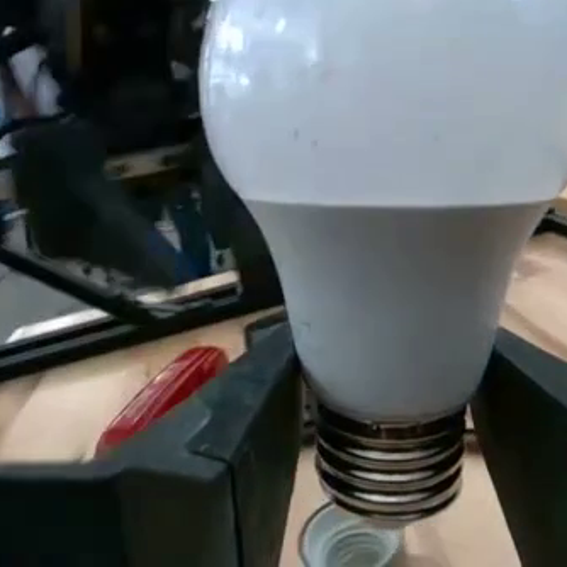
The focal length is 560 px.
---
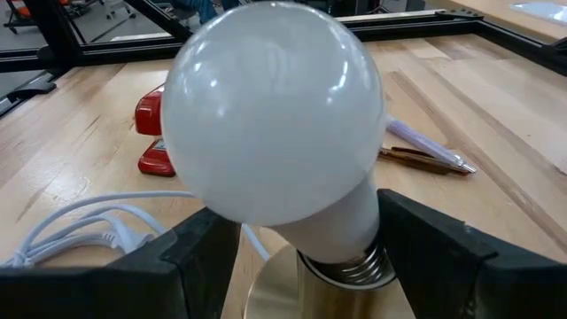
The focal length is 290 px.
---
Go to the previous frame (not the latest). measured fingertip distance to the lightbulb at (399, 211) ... 5.0 cm
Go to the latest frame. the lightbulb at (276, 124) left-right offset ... 1.2 cm left
